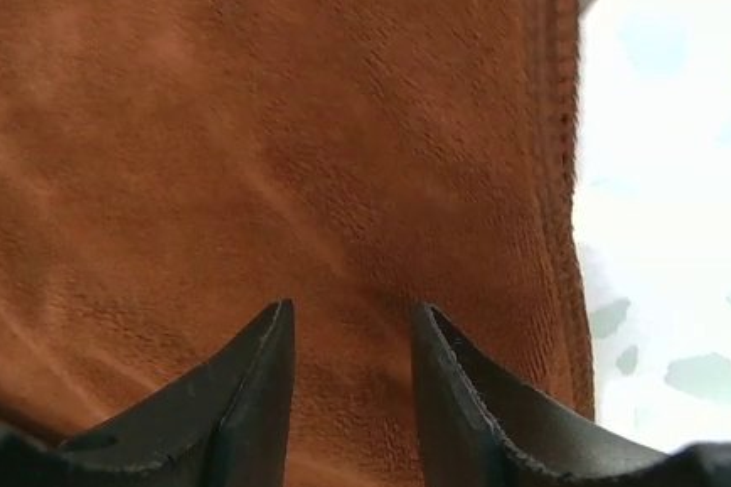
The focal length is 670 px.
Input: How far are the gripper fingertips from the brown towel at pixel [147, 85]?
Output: 77mm
